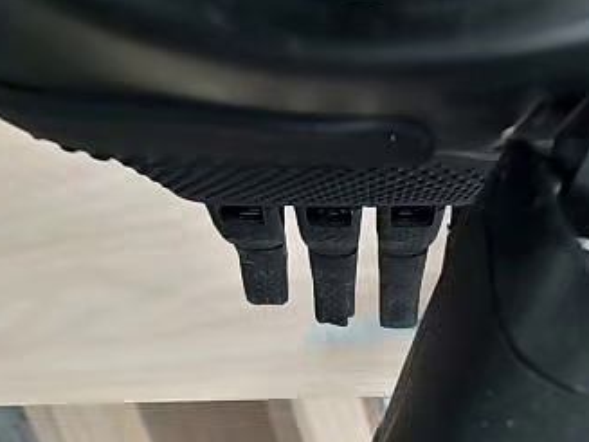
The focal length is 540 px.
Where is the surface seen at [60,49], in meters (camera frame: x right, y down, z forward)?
(-0.022, -0.016, 0.059)

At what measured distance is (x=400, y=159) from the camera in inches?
2.64

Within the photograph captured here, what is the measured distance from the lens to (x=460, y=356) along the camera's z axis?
60mm

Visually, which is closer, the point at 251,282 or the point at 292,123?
the point at 292,123

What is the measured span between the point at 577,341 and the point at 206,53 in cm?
4.5

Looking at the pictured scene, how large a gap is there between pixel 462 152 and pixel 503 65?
1.6 centimetres

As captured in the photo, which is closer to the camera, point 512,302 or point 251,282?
point 512,302

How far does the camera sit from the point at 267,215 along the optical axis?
133 millimetres

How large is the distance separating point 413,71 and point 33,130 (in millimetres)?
46

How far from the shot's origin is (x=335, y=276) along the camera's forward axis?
6.69 inches

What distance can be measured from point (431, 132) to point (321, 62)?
15 millimetres

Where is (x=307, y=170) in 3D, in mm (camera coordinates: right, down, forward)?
(2, -7, 80)

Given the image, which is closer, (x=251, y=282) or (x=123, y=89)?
(x=123, y=89)

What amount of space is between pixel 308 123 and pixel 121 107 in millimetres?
20

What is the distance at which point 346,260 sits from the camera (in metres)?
0.163

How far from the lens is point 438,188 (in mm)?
87

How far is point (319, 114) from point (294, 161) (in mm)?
10

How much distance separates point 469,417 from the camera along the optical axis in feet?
0.190

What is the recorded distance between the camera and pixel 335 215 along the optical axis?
0.411 ft

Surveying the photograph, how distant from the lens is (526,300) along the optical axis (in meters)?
0.052

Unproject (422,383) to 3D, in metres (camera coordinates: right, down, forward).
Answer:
(0.016, 0.021, 0.066)
